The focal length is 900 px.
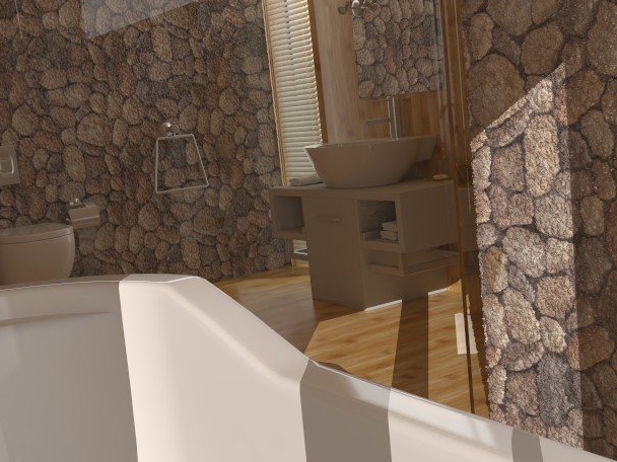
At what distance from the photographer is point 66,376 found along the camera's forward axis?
65.8 inches

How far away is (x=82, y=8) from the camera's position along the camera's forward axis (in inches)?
193

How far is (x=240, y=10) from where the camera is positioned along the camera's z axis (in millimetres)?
5404

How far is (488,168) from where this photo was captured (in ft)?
7.58

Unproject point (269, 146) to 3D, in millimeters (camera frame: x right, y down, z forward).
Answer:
(-237, -514, 5557)

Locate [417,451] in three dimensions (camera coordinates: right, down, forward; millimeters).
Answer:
(123, 250, 1002)

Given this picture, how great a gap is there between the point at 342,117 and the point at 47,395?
139 inches

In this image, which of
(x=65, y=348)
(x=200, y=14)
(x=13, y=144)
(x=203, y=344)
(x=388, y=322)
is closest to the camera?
(x=203, y=344)

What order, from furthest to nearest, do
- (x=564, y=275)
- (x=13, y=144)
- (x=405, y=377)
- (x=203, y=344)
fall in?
(x=13, y=144), (x=405, y=377), (x=564, y=275), (x=203, y=344)

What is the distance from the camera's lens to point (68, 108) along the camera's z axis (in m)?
4.89

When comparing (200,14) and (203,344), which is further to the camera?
(200,14)

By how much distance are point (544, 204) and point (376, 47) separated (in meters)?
2.64

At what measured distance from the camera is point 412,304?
4.26 meters

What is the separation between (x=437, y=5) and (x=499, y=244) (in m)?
1.12

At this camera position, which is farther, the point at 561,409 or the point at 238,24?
the point at 238,24

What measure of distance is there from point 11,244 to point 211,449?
10.3ft

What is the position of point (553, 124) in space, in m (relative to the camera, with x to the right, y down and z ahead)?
(0.57, -0.25, 2.10)

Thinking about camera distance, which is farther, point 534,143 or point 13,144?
point 13,144

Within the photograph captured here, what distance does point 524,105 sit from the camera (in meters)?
2.17

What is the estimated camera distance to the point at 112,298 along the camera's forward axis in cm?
164

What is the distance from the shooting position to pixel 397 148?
4182 mm

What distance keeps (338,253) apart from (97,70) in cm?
172

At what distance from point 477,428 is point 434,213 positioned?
3040 millimetres
